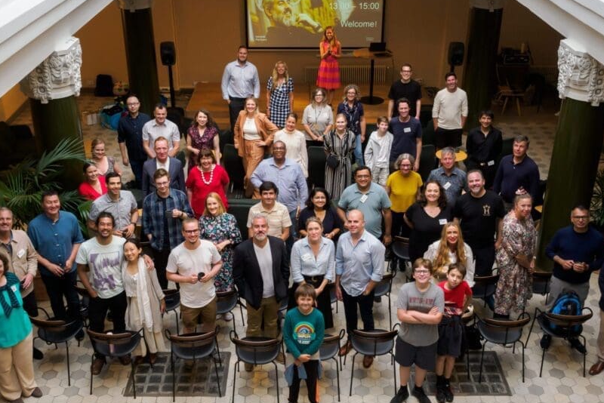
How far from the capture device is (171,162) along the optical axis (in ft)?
27.8

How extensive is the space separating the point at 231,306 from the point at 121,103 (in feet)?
27.8

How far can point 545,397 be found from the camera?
7.05m

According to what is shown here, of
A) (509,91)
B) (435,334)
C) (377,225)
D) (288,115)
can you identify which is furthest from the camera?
(509,91)

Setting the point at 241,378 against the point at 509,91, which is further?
the point at 509,91

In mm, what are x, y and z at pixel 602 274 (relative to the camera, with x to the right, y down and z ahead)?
(2937, 713, 6939)

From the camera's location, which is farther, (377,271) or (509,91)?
(509,91)

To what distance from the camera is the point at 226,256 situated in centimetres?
745

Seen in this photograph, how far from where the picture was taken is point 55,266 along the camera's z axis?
720 cm

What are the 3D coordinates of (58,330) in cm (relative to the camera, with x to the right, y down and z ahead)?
(-240, 127, 699)

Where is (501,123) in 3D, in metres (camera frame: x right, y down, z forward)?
(4.11, -1.61, 14.57)

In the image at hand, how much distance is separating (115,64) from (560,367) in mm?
12597

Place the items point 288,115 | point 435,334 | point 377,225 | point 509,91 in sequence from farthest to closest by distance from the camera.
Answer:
point 509,91 > point 288,115 > point 377,225 > point 435,334

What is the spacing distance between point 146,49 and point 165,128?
431 cm

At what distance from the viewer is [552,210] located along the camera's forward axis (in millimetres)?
8601

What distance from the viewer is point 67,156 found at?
7.70 metres

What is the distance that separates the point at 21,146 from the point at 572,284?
9.21 meters

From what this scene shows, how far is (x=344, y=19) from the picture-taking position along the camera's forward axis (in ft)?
52.1

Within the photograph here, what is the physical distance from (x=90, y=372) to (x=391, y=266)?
3.72 m

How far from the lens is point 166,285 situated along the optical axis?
27.9 feet

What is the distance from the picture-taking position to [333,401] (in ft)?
22.9

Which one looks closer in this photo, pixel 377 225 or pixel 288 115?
pixel 377 225

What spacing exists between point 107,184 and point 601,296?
515 centimetres
